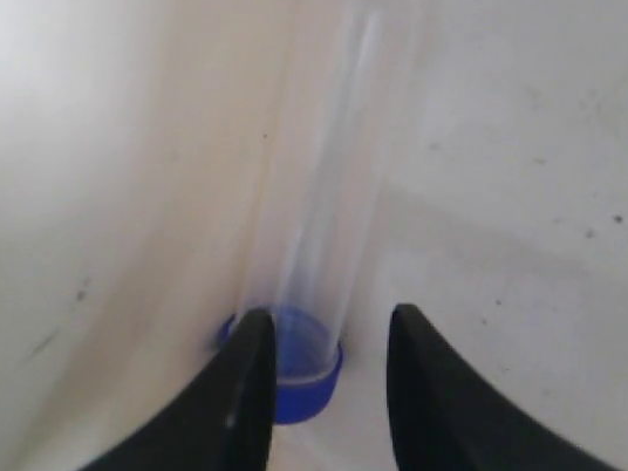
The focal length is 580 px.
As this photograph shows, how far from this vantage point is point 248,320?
0.11 metres

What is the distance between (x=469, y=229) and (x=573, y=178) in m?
0.03

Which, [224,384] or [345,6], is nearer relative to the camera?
[224,384]

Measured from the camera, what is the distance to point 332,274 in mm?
163

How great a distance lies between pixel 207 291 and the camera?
0.535 ft

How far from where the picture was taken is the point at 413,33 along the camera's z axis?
0.13m

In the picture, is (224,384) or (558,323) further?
(558,323)

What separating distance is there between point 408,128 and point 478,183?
0.02 m

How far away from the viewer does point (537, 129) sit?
0.13 m

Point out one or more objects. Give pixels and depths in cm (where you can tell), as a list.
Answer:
- clear tube [330, 163]
- blue cap [307, 397]: 16.3 cm

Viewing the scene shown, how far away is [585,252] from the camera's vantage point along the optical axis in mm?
135

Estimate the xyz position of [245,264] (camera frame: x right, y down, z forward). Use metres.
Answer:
(-0.020, 0.008, 0.167)

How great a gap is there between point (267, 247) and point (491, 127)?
0.229ft

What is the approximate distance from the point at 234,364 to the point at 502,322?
8.2 cm

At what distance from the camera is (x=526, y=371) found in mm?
151

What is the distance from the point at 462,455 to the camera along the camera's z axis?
0.07 meters

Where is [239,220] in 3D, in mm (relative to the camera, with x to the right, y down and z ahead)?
(-21, -4, 160)
